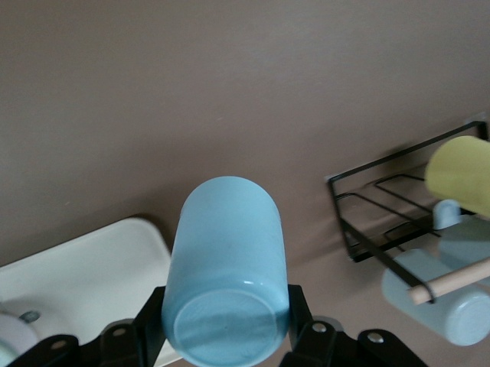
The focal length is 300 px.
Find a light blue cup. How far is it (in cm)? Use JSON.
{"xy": [225, 310], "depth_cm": 12.3}
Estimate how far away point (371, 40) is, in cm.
35.9
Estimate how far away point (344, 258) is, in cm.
43.0
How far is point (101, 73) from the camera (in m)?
0.33
